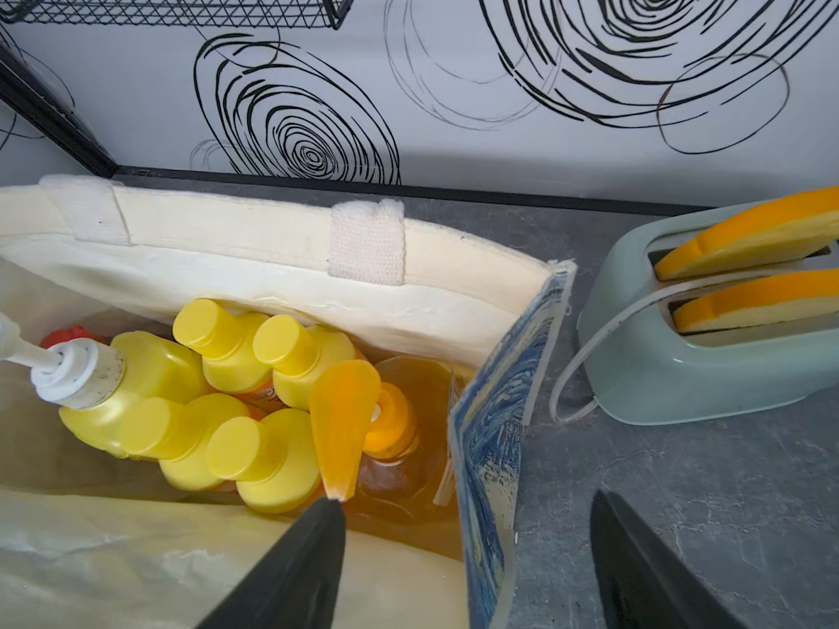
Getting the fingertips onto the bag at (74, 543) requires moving 18.9 cm to the left, 9.2 cm down and 4.9 cm forward.
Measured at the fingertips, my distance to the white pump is 24.6 cm.
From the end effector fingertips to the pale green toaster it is 22.9 cm.
